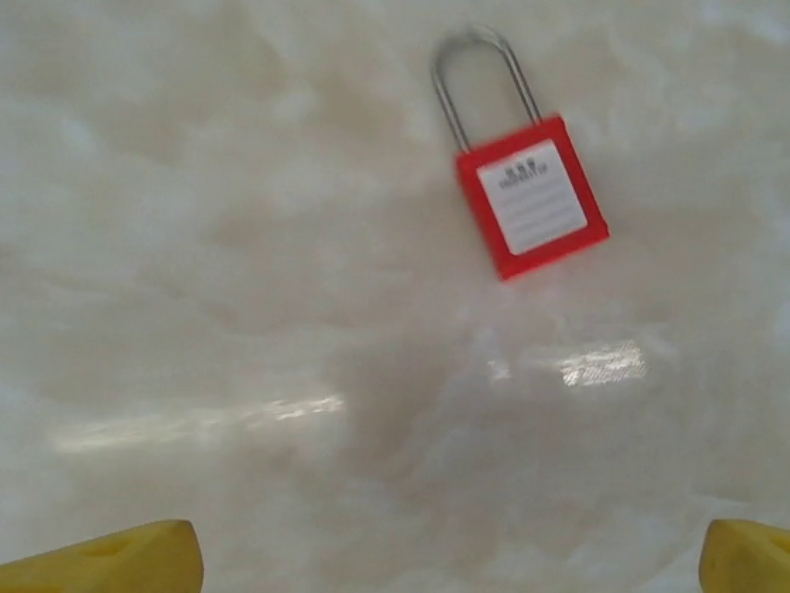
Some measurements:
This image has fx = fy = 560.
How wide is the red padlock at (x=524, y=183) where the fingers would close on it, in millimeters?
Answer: 38
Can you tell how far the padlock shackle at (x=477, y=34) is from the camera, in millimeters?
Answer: 202
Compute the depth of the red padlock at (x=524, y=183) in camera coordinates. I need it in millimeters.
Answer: 184
